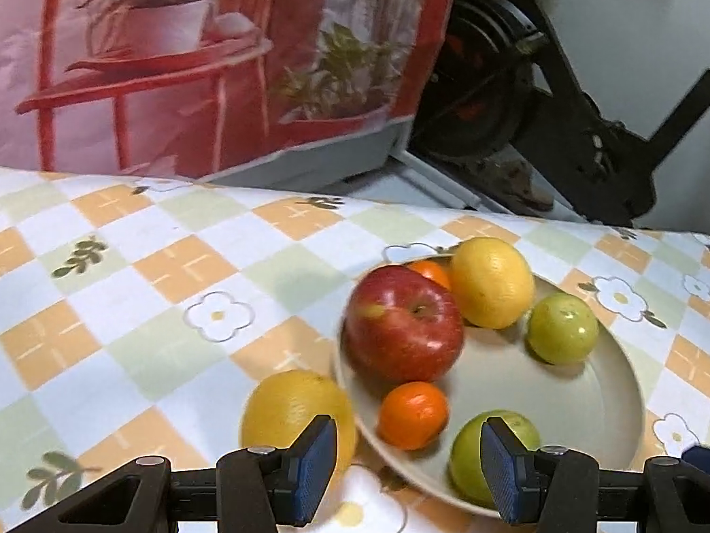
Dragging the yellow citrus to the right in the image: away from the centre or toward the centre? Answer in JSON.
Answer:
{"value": "away from the centre"}
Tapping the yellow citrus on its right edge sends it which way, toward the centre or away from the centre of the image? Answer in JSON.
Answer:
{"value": "toward the centre"}
